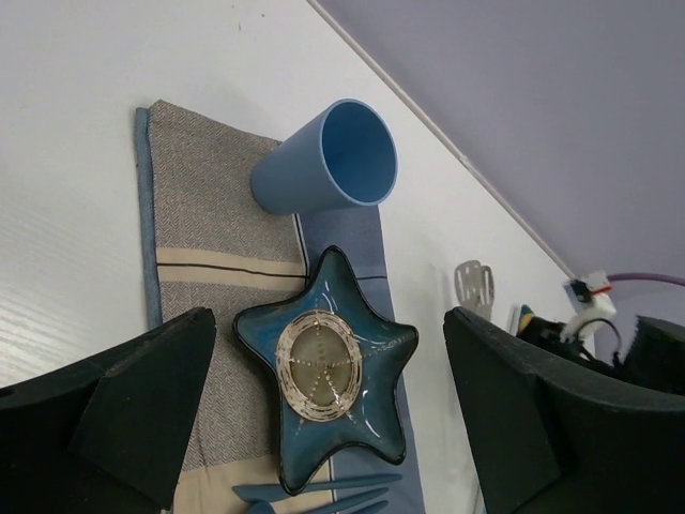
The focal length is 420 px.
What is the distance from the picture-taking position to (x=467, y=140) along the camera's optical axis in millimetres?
720

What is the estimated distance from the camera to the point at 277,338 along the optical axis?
1.237ft

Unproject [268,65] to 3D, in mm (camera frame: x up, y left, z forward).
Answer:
(223, 87, 470)

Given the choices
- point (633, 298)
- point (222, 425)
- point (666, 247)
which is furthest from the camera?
point (633, 298)

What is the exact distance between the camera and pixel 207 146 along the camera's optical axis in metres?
0.38

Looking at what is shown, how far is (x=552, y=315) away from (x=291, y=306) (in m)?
0.62

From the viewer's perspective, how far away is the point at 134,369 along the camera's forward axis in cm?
9.2

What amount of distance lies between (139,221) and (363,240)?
237 mm

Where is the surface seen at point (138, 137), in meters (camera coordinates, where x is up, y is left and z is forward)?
(0.104, 0.171, 0.343)

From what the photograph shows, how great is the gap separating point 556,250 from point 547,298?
14.3 centimetres

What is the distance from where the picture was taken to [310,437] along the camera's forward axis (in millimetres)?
366

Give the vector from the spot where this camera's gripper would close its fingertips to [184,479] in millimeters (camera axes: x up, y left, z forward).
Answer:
(-138, 109, 146)

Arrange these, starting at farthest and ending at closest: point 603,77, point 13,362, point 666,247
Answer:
point 666,247 > point 603,77 > point 13,362

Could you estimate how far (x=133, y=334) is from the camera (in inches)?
12.05

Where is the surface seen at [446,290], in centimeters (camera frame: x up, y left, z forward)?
(-3.8, -14.1, 58.3)

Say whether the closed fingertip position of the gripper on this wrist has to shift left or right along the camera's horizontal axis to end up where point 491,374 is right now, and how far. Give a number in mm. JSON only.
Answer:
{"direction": "right", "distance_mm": 42}

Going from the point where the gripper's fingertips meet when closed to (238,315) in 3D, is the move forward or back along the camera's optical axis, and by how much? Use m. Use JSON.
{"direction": "forward", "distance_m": 0.177}

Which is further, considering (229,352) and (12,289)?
(229,352)

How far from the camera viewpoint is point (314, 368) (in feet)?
1.30

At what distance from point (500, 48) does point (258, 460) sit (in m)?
0.59

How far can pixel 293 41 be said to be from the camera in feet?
1.68

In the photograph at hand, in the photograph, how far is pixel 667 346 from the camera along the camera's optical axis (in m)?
0.35

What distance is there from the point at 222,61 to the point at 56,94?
0.17 m

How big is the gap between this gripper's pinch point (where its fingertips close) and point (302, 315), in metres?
0.26

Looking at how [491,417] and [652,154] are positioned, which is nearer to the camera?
[491,417]

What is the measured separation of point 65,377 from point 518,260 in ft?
2.54

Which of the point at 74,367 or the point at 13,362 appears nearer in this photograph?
the point at 74,367
